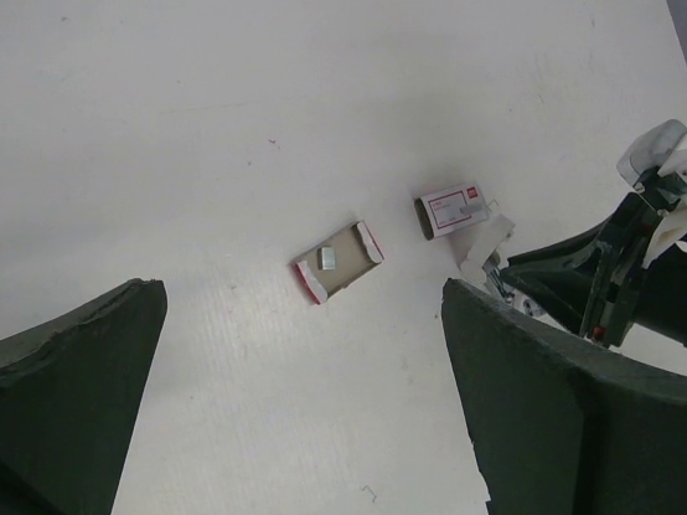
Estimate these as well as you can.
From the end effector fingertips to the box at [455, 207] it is 327 mm.
